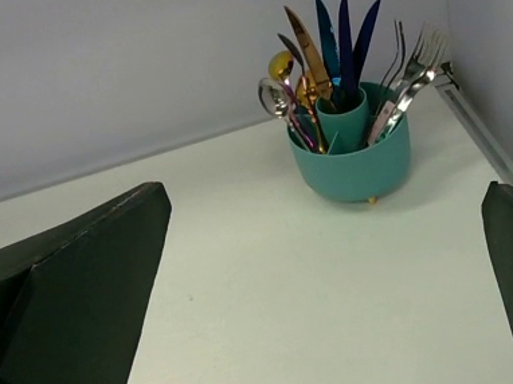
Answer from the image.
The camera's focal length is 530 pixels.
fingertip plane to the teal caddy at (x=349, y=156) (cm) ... 27.7
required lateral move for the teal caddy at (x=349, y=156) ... right
